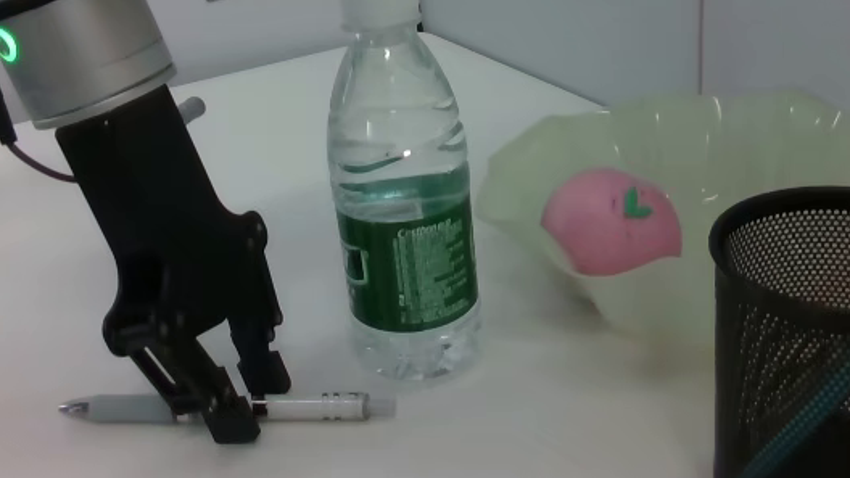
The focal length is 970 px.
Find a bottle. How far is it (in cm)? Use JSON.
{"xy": [396, 139], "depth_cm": 39.3}
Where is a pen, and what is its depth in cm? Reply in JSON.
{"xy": [335, 407], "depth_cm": 41.5}
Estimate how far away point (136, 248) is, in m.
0.368
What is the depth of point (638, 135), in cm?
56.7
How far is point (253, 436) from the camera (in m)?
0.408
